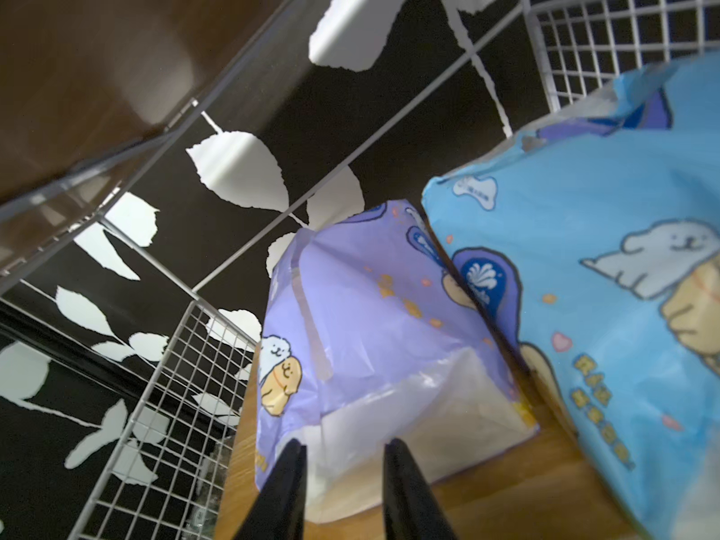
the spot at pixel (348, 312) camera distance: 11.7 cm
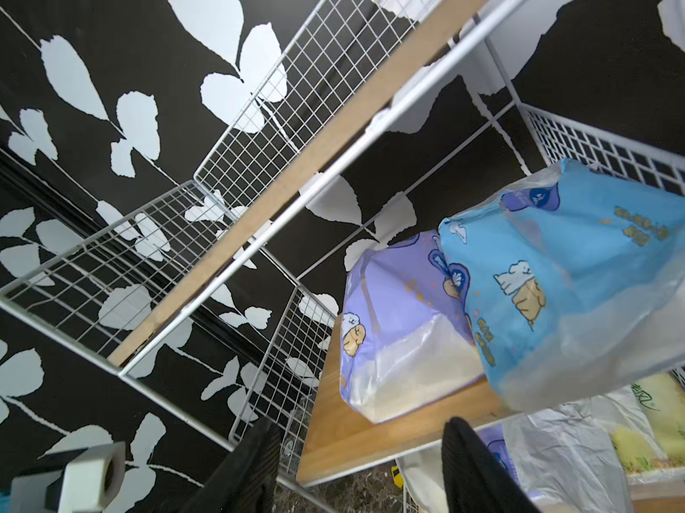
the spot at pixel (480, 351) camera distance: 15.2 cm
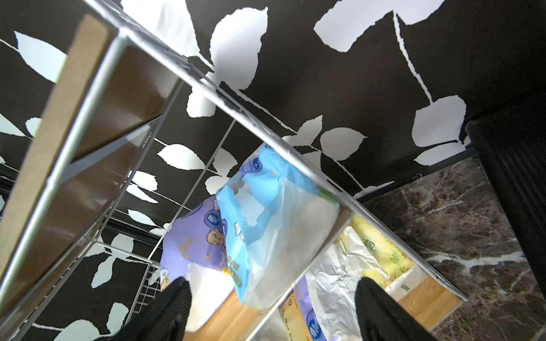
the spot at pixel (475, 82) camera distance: 26.5 cm
